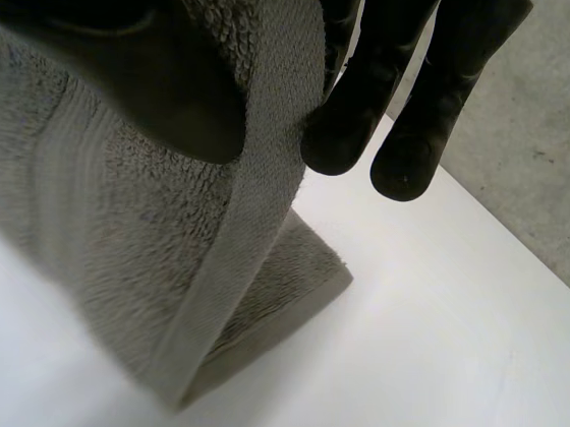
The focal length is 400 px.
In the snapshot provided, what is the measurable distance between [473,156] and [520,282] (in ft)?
0.651

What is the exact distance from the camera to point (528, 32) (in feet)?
1.718

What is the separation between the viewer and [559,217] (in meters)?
0.570

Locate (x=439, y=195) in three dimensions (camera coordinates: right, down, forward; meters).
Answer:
(0.217, -0.025, 0.568)

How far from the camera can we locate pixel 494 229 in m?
0.578

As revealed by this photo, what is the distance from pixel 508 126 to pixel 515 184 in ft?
0.281

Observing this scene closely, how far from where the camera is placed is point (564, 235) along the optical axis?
22.53 inches

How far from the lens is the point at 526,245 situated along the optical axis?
0.605 meters

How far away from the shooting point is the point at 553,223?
576mm

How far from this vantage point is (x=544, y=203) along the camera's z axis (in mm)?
575

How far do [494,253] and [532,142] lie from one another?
0.169 metres

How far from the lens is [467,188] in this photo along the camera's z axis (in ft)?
2.069

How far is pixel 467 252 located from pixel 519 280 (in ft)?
0.274

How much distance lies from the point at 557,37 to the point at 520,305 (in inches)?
13.51

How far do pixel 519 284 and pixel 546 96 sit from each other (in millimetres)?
253

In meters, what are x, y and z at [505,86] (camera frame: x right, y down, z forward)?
(0.308, -0.178, 0.558)

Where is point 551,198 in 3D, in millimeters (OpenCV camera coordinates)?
(375, -21, 569)

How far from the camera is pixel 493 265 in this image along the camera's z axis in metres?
0.510
